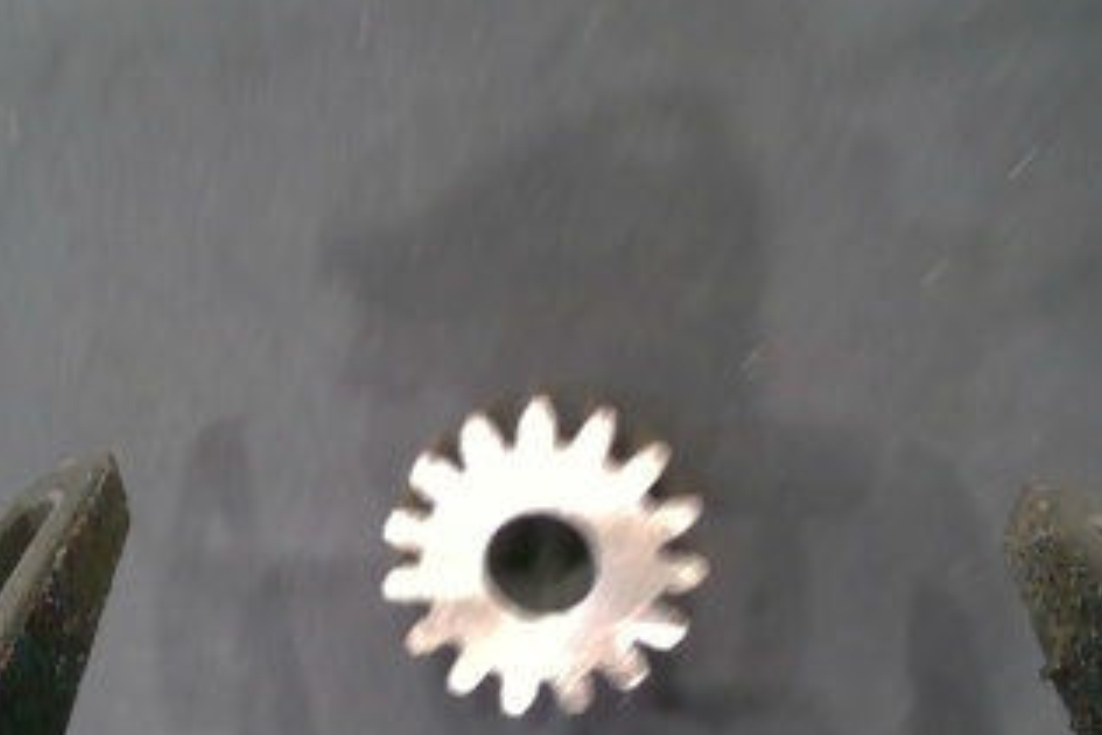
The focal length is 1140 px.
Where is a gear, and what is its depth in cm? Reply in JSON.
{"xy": [547, 572], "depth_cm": 15.4}
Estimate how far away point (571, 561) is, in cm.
15.4
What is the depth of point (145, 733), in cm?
18.6
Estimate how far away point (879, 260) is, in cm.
16.1
